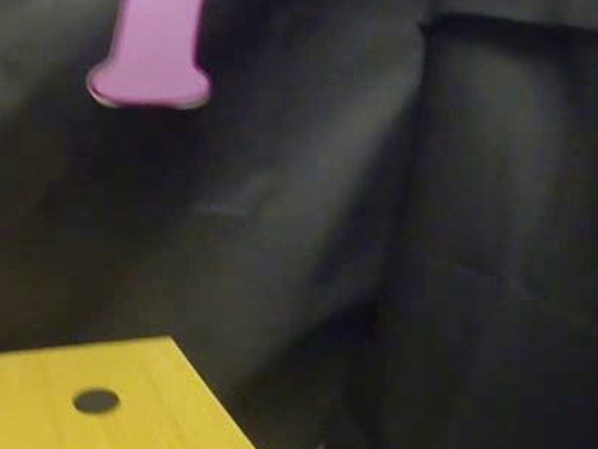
- Please compare the surface at [436, 278] and the surface at [521, 273] and say which is nearer to the camera. Reply in plain English.
- That's the surface at [521, 273].
